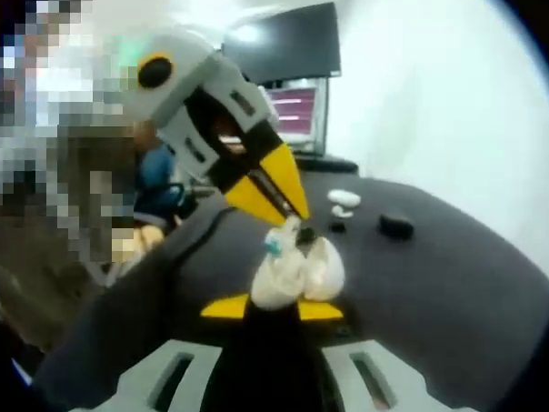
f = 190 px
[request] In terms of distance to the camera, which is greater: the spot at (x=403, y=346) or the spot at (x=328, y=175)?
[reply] spot at (x=328, y=175)
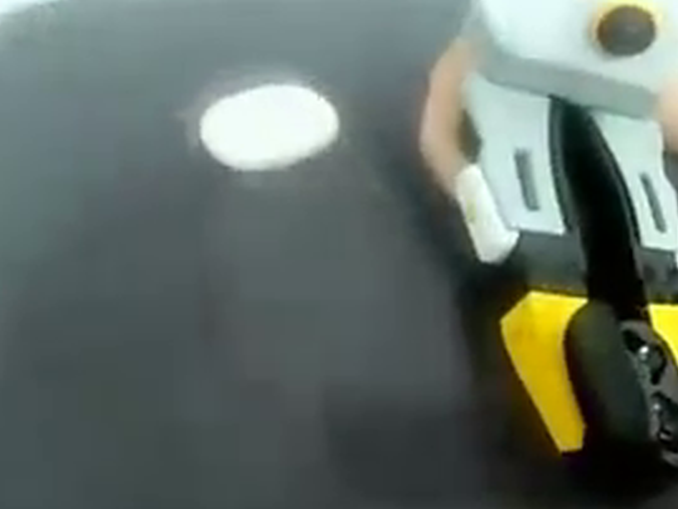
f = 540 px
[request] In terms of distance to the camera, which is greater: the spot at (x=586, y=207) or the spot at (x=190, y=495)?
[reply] spot at (x=586, y=207)
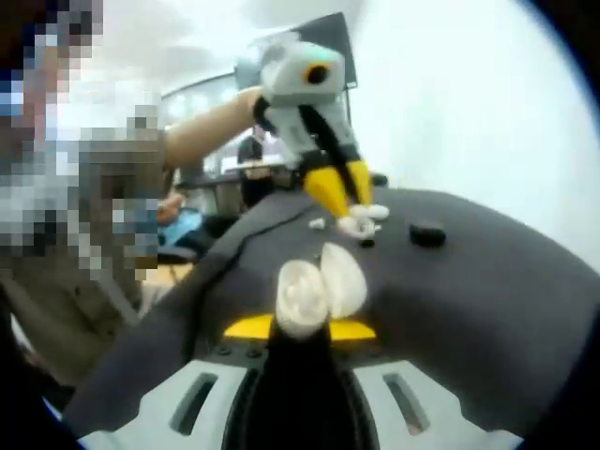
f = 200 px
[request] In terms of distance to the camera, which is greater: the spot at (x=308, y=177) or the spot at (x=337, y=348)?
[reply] spot at (x=308, y=177)
